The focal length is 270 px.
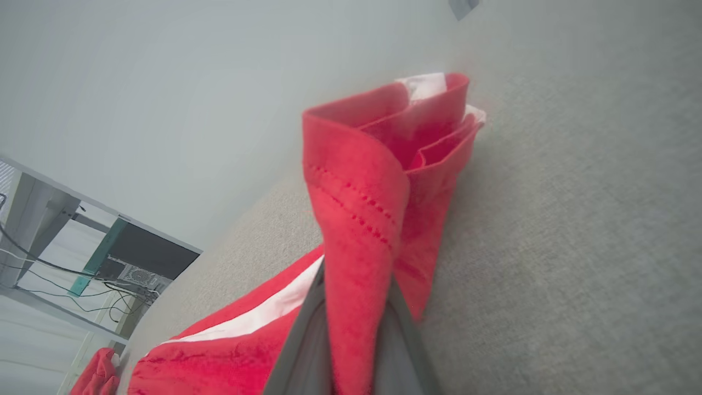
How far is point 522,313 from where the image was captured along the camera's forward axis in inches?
3.94

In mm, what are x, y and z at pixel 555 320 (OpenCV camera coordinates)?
(71, 35, 93)

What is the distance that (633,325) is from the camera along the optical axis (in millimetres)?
79

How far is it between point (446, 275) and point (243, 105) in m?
0.61

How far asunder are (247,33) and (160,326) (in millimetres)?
525

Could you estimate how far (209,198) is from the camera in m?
0.76

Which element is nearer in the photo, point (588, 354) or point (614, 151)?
point (588, 354)

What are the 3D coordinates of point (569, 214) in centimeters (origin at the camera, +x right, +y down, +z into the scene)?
(8.6, -0.3, 10.6)

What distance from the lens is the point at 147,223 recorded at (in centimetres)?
79.3

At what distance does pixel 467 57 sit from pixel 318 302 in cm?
23.1

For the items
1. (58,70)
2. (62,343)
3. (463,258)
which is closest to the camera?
(463,258)

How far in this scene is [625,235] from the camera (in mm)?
91

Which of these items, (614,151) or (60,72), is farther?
(60,72)

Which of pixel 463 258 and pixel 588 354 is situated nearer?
pixel 588 354

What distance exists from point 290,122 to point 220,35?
0.20 meters

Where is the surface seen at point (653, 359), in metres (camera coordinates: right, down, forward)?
(0.087, 0.040, 0.073)

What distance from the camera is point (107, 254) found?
118.9cm

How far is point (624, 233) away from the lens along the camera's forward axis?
0.299 ft

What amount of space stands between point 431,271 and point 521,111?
102 millimetres

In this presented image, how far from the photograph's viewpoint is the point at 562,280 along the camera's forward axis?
0.10 meters

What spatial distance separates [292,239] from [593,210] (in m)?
0.20

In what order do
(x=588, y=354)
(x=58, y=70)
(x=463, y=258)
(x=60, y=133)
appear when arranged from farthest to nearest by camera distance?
(x=60, y=133), (x=58, y=70), (x=463, y=258), (x=588, y=354)

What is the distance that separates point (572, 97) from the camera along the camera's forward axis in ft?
0.43
